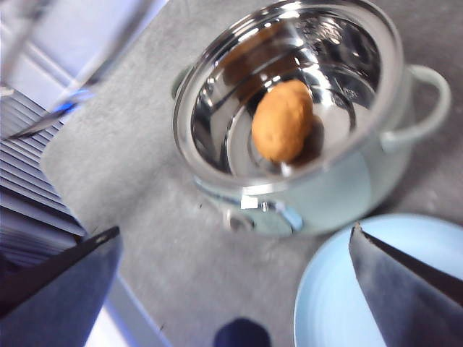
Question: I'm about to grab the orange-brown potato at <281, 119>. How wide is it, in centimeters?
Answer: 6.6 centimeters

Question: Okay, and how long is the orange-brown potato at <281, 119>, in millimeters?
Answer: 93 millimeters

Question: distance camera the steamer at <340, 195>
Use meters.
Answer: 0.292 meters

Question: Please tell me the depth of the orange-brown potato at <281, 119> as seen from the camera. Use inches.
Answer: 13.5 inches

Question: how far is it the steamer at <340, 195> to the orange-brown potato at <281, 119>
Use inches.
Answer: 4.1 inches

